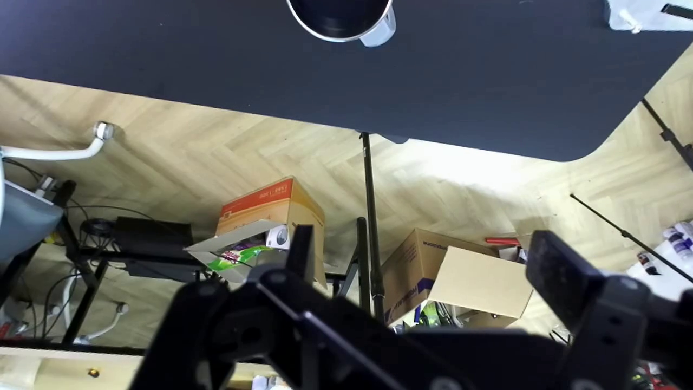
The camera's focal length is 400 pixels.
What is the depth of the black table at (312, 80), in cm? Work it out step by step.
True size ≈ 95.7 cm
Opposite edges: (44, 80), (657, 80)
Size in the image = 657 - 44 = 613 px
Distance = focal length × true size / size in the image = 400 × 95.7 / 613 = 62.4 cm
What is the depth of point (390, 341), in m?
0.08
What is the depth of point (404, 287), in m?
2.02
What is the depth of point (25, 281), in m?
2.29
